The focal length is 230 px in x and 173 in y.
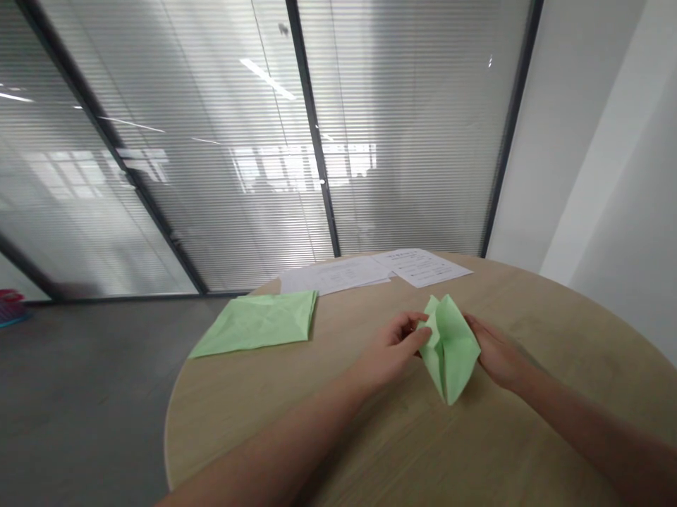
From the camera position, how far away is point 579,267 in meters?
0.899

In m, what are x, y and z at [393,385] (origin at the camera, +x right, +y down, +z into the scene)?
(0.082, 0.258, 0.321)

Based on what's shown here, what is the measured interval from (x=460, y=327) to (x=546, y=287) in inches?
17.47

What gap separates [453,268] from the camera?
0.660m

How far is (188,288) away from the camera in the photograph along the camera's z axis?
2185 mm

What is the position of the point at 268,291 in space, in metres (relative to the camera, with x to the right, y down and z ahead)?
(-0.183, 0.139, 0.669)

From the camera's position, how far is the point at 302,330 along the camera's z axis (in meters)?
0.466

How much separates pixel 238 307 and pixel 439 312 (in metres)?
0.488

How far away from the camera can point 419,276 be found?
24.84 inches

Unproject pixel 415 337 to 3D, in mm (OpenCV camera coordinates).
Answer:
(97, 141, 270)

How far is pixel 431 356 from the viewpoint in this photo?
0.267m

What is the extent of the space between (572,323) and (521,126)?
4.740ft

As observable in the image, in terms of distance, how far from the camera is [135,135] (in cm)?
723.0

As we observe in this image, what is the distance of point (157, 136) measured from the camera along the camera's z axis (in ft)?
23.989

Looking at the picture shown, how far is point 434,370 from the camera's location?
0.870 ft
